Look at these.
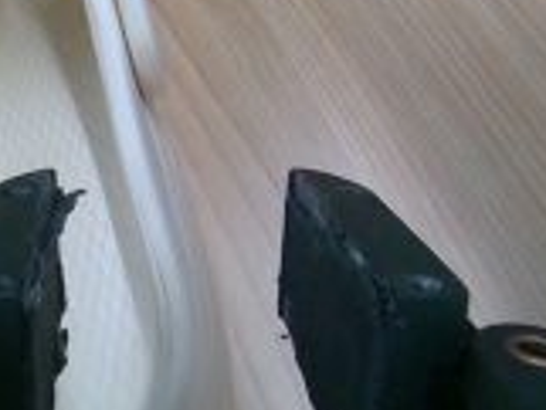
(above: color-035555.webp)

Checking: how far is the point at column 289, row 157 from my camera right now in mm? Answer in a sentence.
It's about 198 millimetres away.
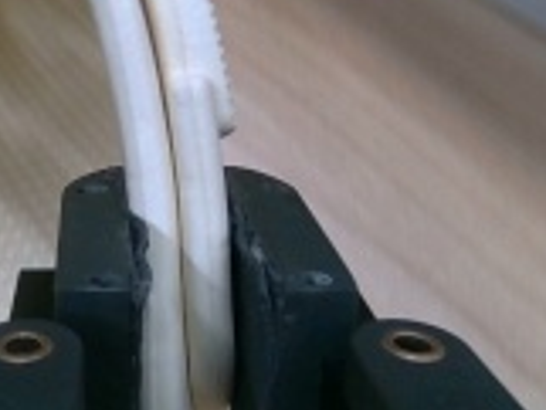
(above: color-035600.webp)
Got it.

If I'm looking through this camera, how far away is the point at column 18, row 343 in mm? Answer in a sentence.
Its depth is about 67 millimetres.
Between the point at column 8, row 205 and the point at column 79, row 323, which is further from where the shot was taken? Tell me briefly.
the point at column 8, row 205
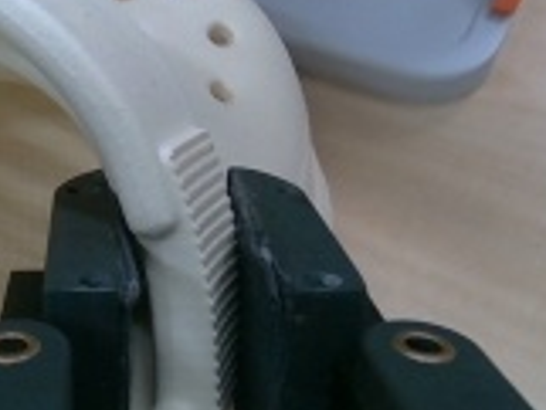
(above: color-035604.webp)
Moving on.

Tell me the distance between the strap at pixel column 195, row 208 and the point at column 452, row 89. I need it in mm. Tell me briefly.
Roughly 163 millimetres in a straight line.
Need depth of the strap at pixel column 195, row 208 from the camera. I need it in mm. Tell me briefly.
87 millimetres.
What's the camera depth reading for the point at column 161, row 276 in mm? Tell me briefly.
About 86 millimetres.
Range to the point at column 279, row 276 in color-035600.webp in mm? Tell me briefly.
Estimated at 77 millimetres.
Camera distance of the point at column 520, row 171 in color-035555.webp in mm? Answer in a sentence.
The point at column 520, row 171 in color-035555.webp sits about 196 millimetres away.
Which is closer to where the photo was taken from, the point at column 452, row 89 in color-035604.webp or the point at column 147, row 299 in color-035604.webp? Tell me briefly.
the point at column 147, row 299 in color-035604.webp
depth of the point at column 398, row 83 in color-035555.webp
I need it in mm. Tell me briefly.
Roughly 210 millimetres.
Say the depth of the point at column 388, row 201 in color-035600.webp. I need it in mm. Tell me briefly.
Estimated at 177 millimetres.
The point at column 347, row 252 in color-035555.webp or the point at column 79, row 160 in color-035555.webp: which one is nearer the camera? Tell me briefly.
Going with the point at column 347, row 252 in color-035555.webp.
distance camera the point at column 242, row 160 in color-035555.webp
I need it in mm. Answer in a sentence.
Its depth is about 197 millimetres.
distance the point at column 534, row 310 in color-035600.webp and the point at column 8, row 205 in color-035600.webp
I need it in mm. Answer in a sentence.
The distance is about 117 millimetres.
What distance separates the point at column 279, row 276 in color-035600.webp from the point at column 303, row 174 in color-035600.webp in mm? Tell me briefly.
Just about 103 millimetres.
